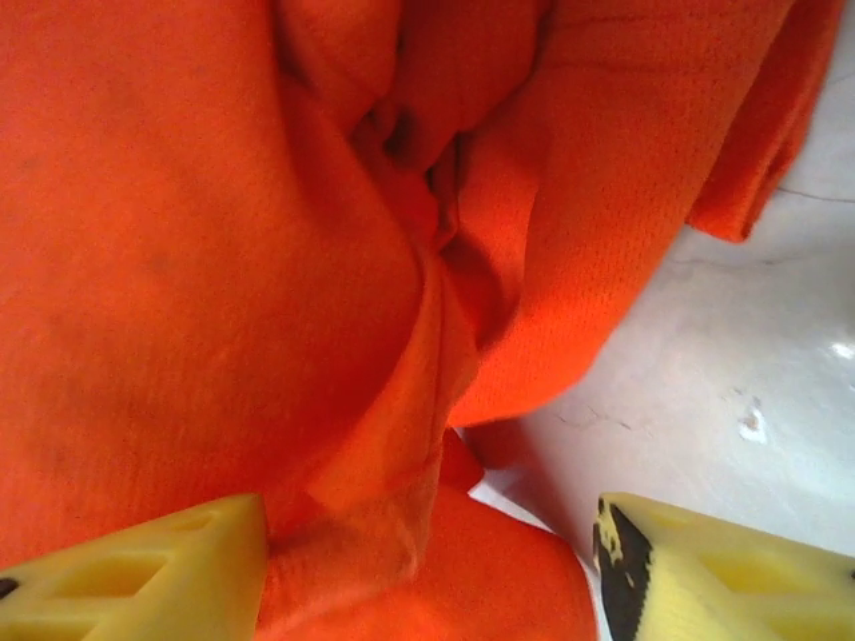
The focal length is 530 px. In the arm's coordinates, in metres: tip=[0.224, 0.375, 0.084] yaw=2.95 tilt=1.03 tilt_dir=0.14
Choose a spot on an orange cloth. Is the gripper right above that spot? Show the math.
Orange cloth: at (313, 233)
Spot straight below the gripper: (429, 520)
Offset right in the picture ≈ -0.035 m
Offset up in the picture ≈ 0.041 m
Picture right, in the arm's axes = (cos(yaw), sin(yaw)) = (cos(2.95), sin(2.95)) = (-0.982, 0.190)
Picture up, in the arm's axes = (-sin(yaw), cos(yaw)) = (-0.190, -0.982)
Move = offset right × picture right + offset up × picture up = -0.035 × (-0.982, 0.190) + 0.041 × (-0.190, -0.982) = (0.027, -0.047) m
Goal = tip + move = (0.224, 0.375) + (0.027, -0.047) = (0.251, 0.328) m
Length of the move = √(0.027² + (-0.047)²) = 0.054 m
Lined up (within 0.02 m)? 0.054 ≥ 0.02, so no
